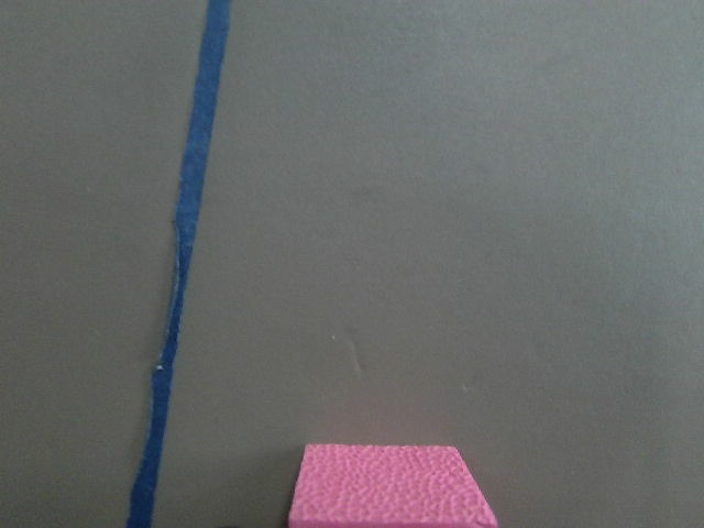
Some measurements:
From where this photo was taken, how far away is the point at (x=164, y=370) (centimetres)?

20.3

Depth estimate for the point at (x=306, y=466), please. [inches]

7.2

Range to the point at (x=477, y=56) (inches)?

8.2

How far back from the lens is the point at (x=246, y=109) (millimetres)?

207

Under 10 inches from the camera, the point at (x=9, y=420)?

Yep.

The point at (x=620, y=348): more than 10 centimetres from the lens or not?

Yep.

